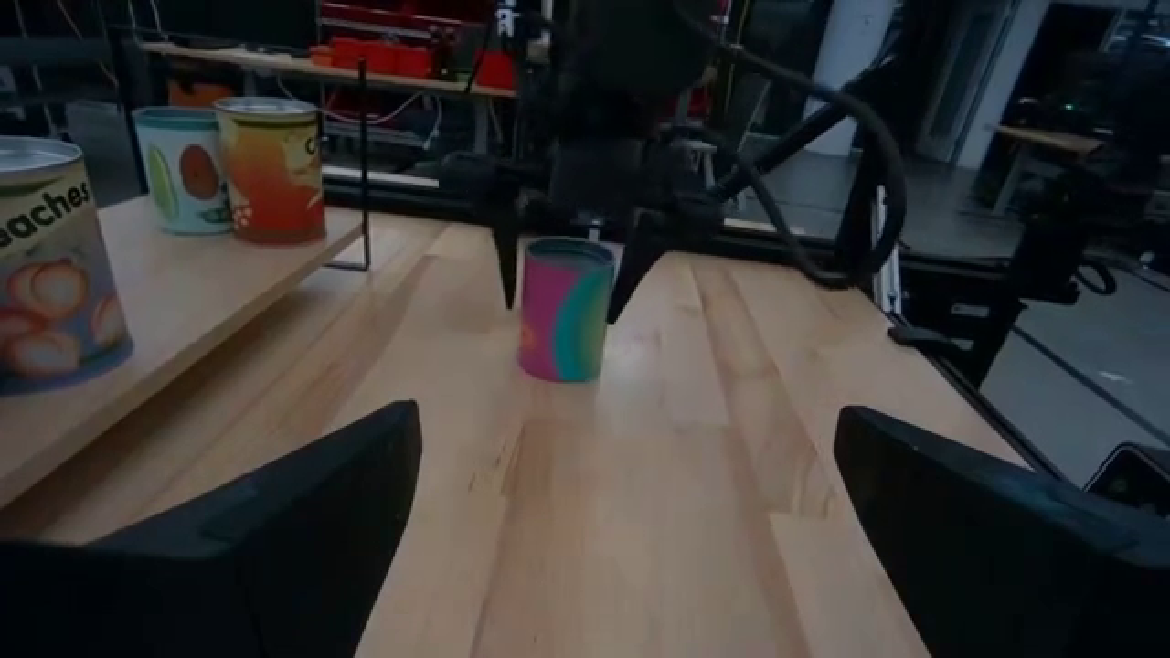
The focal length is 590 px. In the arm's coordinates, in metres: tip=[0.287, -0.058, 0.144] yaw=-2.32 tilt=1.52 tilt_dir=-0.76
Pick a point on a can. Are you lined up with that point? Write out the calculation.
Can: pixel (63, 320)
Where the gripper would land, going straight down: below the picture
Error right in the picture ≈ -0.236 m
Error up in the picture ≈ 0.149 m
Picture right, in the arm's axes = (cos(yaw), sin(yaw)) = (cos(-2.32), sin(-2.32)) = (-0.681, -0.732)
Picture up, in the arm's axes = (-sin(yaw), cos(yaw)) = (0.732, -0.681)
Move = error right × picture right + error up × picture up = -0.236 × (-0.681, -0.732) + 0.149 × (0.732, -0.681) = (0.270, 0.071) m
New position = tip + move = (0.287, -0.058) + (0.270, 0.071) = (0.557, 0.013) m
Distance to move = √(0.270² + 0.071²) = 0.279 m
Lined up (within 0.02 m)? 0.279 ≥ 0.02, so no
